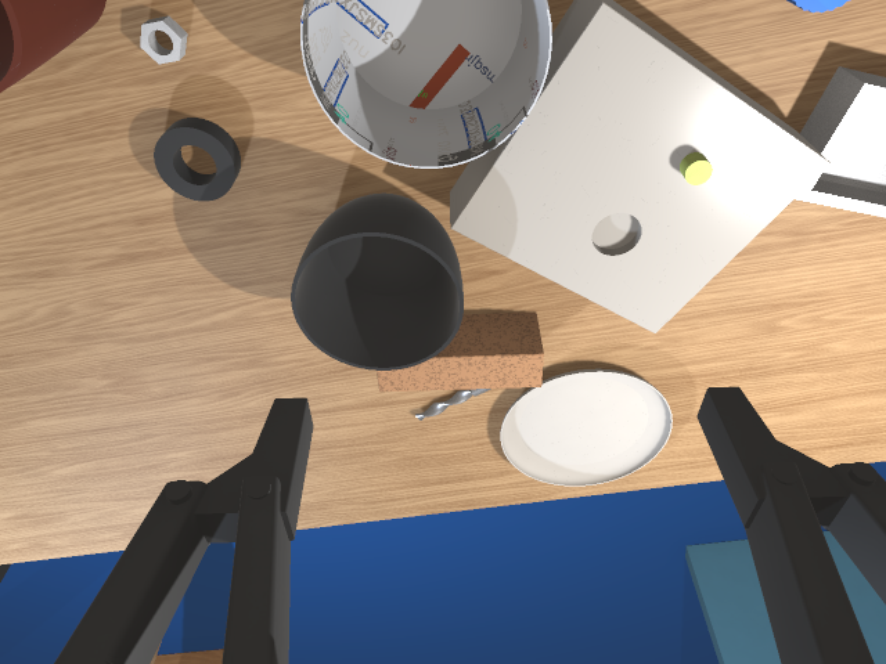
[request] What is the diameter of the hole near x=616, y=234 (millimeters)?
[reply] 36 mm
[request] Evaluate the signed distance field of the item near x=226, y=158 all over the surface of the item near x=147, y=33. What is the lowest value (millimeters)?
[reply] 43 mm
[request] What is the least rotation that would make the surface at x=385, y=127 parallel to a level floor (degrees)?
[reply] 84°
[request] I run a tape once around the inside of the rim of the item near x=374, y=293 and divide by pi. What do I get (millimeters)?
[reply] 122 mm
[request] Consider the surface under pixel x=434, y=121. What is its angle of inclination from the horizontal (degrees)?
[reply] 79°
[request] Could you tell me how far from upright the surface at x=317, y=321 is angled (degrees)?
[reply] 2°
